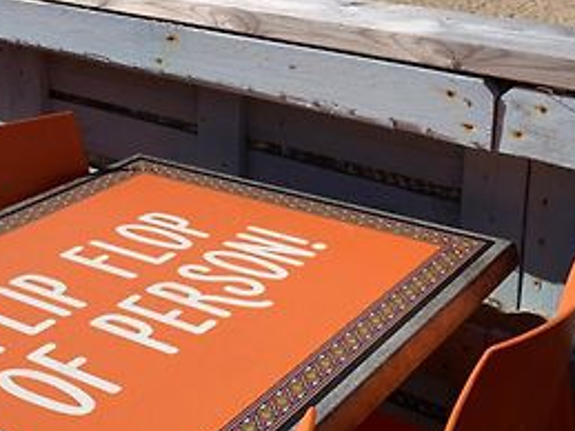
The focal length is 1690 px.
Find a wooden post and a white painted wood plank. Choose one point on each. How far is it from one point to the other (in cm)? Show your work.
Wooden post: pixel (496, 207), depth ~ 274.0 cm
White painted wood plank: pixel (247, 67), depth ~ 292.7 cm
Gap in the image plane ~ 46.3 cm
Depth gap = 292.7 - 274.0 = 18.7 cm
Straight-line distance = sqrt(gap in the image plane**2 + depth gap**2) = sqrt(46.3**2 + 18.7**2) = 49.9 cm
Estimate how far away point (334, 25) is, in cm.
280.3
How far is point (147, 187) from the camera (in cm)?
277.2
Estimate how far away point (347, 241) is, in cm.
254.7
